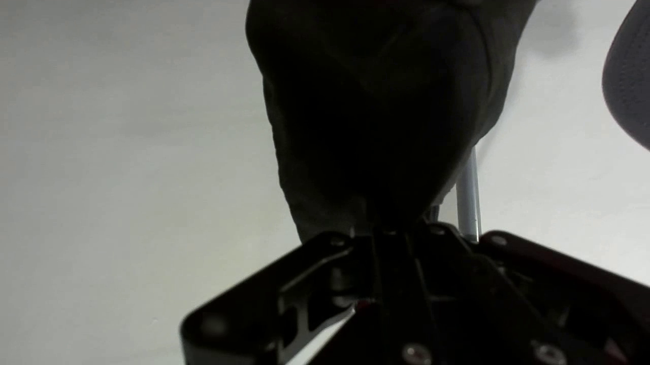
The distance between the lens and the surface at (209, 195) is 71cm.
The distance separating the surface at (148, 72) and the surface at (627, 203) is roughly 95cm.
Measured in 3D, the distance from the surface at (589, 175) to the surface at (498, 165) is 14cm.
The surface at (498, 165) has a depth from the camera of 65cm.
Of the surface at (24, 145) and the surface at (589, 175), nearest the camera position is the surface at (589, 175).
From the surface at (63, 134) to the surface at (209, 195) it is 38cm.
